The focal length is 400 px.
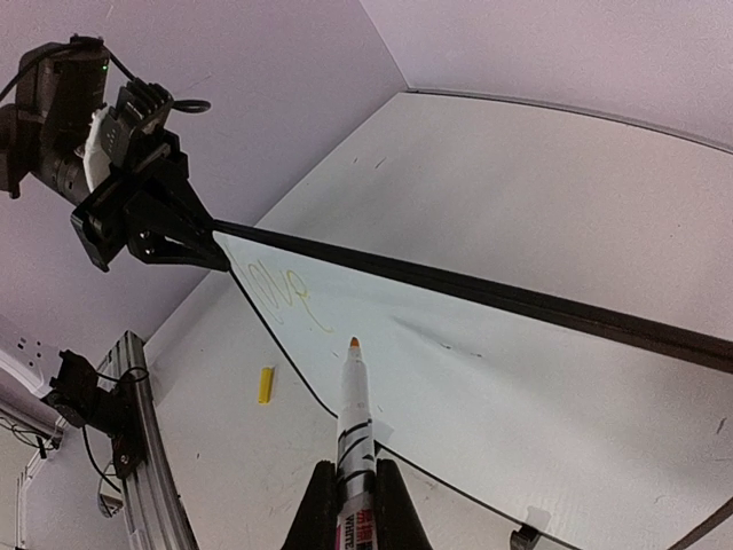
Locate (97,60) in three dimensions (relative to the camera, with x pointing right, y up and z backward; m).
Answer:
(-0.183, 0.152, -0.207)

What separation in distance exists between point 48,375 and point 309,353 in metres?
0.411

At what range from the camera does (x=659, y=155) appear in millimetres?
340

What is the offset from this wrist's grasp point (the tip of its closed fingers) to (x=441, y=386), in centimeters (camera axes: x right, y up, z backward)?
(3.5, 0.2, -7.4)

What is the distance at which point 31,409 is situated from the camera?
58.4cm

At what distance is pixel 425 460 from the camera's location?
0.257m

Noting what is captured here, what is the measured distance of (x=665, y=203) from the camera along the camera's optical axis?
307 millimetres

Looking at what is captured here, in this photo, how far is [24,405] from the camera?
1.880ft

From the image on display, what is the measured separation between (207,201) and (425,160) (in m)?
0.376

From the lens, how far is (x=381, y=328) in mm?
167

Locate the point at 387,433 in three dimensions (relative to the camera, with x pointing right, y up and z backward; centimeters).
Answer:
(2.2, -11.5, -27.3)

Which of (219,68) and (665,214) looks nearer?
(665,214)

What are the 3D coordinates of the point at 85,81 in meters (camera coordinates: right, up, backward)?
(-0.193, 0.138, -0.210)

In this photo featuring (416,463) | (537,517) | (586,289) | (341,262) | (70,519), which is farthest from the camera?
(70,519)

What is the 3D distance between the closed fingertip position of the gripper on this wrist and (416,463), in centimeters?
21.2

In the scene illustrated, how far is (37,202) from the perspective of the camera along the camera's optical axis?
0.493 meters

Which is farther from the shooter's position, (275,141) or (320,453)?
(275,141)

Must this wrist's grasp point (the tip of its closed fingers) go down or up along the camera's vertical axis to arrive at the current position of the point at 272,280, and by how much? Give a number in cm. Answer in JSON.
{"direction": "up", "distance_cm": 4.9}

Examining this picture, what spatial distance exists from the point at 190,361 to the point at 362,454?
1.726 feet

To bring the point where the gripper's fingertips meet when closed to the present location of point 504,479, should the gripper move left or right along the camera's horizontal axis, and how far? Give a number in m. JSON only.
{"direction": "right", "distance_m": 0.080}

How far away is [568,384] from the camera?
10.8 cm

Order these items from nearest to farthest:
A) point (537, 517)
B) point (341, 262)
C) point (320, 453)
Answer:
point (341, 262) < point (537, 517) < point (320, 453)

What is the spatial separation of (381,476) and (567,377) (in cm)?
6.5

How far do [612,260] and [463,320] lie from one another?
0.275 metres

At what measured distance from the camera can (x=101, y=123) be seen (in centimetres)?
17.5

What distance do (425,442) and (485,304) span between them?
0.157m

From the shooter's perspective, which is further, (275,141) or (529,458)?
(275,141)
